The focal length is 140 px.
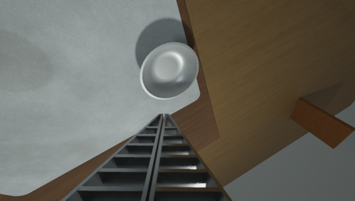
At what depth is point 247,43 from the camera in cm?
115.9

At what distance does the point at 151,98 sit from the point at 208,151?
6.683 ft

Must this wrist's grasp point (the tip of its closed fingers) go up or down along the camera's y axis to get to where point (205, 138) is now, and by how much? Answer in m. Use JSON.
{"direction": "down", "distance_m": 0.099}

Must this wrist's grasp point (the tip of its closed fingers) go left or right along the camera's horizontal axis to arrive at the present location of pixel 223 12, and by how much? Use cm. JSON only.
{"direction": "right", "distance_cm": 30.7}

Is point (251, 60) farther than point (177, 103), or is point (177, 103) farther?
point (251, 60)

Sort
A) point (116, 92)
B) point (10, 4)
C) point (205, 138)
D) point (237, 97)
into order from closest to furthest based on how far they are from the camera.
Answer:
point (10, 4) < point (116, 92) < point (205, 138) < point (237, 97)

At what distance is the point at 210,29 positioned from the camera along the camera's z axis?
95.6 centimetres

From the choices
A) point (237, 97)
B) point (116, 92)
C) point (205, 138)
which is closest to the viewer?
point (116, 92)

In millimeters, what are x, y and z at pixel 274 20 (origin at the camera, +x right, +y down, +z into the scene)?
(767, -628, 1128)

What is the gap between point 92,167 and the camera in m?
0.30

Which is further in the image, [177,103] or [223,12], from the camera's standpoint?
[223,12]

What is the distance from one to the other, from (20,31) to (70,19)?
4.7 centimetres

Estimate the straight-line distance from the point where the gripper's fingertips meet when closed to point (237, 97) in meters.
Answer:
1.60

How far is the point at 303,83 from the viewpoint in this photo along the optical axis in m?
2.01

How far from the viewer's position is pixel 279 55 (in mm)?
1418

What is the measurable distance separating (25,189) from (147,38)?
34.7 cm

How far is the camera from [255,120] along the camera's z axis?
6.878ft

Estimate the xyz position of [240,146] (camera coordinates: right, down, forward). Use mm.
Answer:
(1090, 813, 2493)

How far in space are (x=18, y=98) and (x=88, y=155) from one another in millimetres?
148

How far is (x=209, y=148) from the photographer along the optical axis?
79.88 inches

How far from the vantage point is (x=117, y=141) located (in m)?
0.28

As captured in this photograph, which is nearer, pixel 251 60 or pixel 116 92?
pixel 116 92

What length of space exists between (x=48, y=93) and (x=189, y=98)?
0.22 m

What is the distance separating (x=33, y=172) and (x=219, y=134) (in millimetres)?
1883

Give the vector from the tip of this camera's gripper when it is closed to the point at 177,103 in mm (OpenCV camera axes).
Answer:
(11, -8, 176)

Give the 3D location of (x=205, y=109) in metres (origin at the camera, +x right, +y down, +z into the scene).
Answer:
(0.065, 0.021, 0.336)

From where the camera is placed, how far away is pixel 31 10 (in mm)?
134
